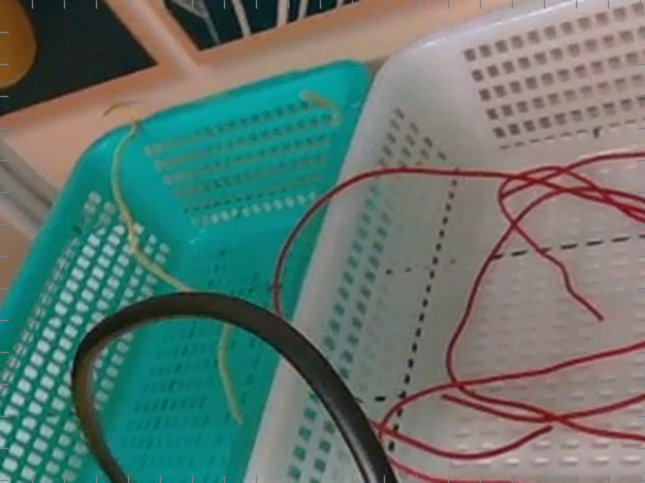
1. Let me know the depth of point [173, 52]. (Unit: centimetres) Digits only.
70.3
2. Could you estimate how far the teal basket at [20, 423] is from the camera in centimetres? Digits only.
59.4
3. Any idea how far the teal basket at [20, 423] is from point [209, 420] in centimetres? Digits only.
12.6
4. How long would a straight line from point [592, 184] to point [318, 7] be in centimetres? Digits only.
23.1
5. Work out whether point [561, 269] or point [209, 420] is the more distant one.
point [209, 420]
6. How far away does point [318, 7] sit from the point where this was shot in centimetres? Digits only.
63.0
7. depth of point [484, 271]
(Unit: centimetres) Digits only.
54.0
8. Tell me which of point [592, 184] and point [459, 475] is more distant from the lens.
point [592, 184]
